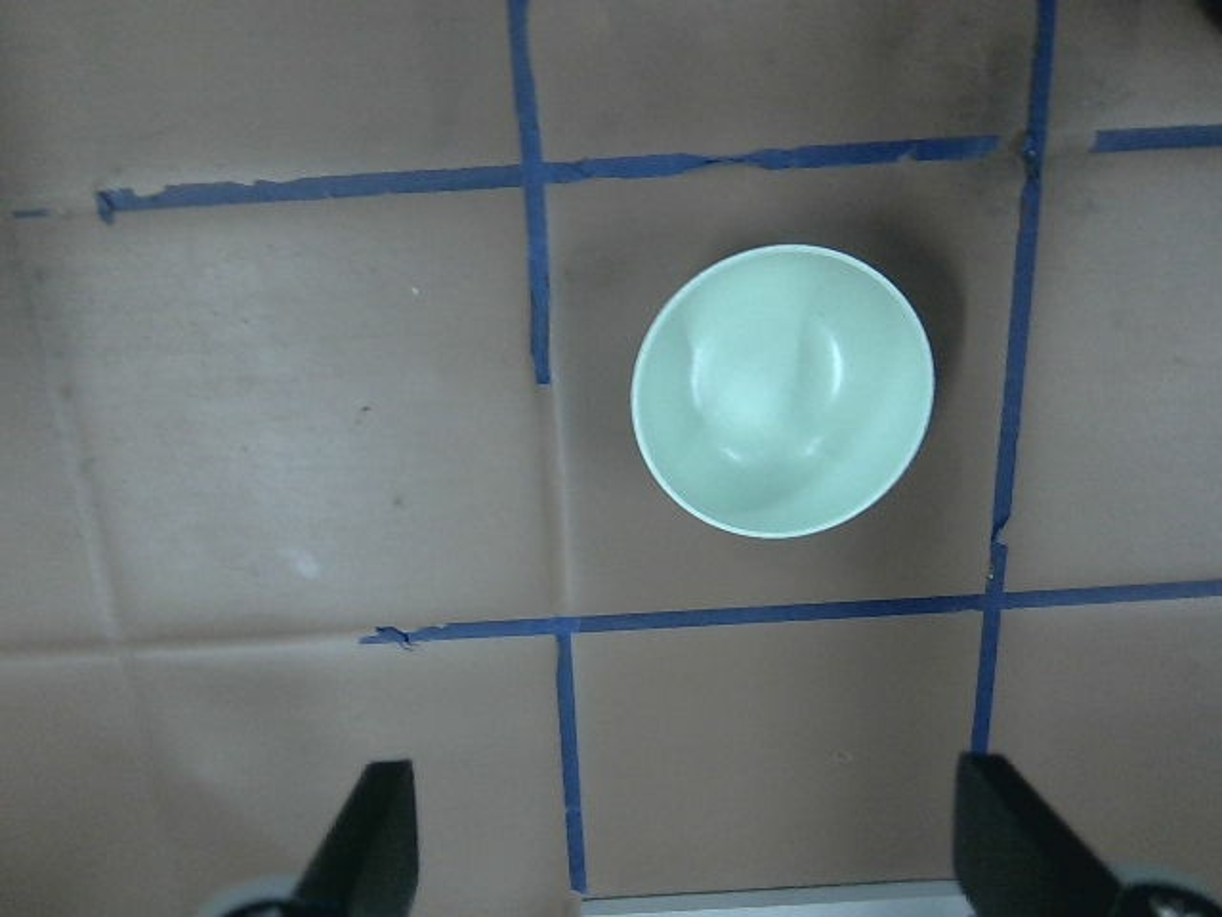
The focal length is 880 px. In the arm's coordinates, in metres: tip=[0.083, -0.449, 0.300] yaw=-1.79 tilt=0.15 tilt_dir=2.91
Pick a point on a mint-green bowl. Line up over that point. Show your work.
Mint-green bowl: pixel (783, 381)
Where the gripper would land: (643, 453)
Error right in the image ≈ 0.073 m
Error up in the image ≈ 0.023 m
Image right, in the arm's axes = (cos(yaw), sin(yaw)) = (cos(-1.79), sin(-1.79)) = (-0.217, -0.976)
Image up, in the arm's axes = (-sin(yaw), cos(yaw)) = (0.976, -0.217)
Move = error right × image right + error up × image up = 0.073 × (-0.217, -0.976) + 0.023 × (0.976, -0.217) = (0.007, -0.076) m
Target = tip + move = (0.083, -0.449) + (0.007, -0.076) = (0.090, -0.525) m
Length of the move = √(0.007² + (-0.076)²) = 0.076 m
Lined up before moving (within 0.02 m)? 0.076 ≥ 0.02, so no
